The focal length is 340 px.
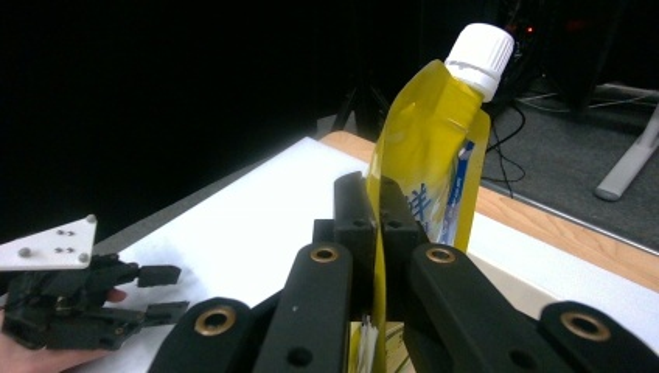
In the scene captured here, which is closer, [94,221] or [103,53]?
[94,221]

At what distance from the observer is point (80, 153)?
0.95m

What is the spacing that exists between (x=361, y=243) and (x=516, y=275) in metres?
0.20

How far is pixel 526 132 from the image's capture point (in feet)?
5.41

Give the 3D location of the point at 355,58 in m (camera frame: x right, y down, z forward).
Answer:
(0.104, -0.504, 1.331)

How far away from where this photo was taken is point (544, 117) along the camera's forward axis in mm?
1725

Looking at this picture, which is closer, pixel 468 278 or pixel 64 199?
pixel 468 278

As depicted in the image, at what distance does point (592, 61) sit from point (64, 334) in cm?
173.7

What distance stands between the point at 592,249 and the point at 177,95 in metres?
1.08

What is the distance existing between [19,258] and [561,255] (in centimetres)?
47.1

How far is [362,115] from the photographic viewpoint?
156.2 centimetres

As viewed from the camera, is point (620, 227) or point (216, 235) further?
point (620, 227)

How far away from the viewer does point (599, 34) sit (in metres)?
1.26

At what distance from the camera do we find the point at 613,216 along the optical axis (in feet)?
3.85

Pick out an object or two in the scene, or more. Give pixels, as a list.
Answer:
- pouch [423,156]

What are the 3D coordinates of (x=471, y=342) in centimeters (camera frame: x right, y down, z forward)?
(2.1, 2.3, 4.9)

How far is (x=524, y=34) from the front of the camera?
180.5cm

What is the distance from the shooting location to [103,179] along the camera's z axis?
1.02 meters
